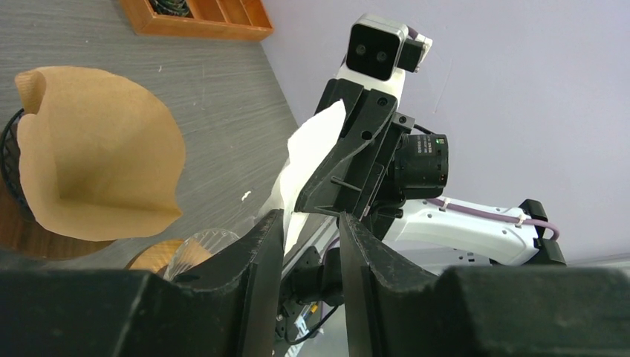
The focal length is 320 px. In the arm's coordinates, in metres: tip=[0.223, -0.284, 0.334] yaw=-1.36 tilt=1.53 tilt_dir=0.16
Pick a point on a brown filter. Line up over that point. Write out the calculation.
Brown filter: at (101, 140)
Where the gripper would land: (43, 317)
Error right in the image: about -0.063 m, ignoring height (the point only appears right of the landing spot because of the viewpoint)
Error up in the image: about 0.080 m
Image right, in the arm's axes = (cos(yaw), sin(yaw)) = (cos(-1.36), sin(-1.36)) = (0.209, -0.978)
Image up, in the arm's axes = (-sin(yaw), cos(yaw)) = (0.978, 0.209)
Move = error right * image right + error up * image up = -0.063 * (0.209, -0.978) + 0.080 * (0.978, 0.209) = (0.065, 0.078) m
Target = tip + move = (0.223, -0.284) + (0.065, 0.078) = (0.288, -0.206) m
Length of the move = sqrt(0.065^2 + 0.078^2) = 0.102 m
Lined up already (within 0.02 m)? 0.102 >= 0.02, so no
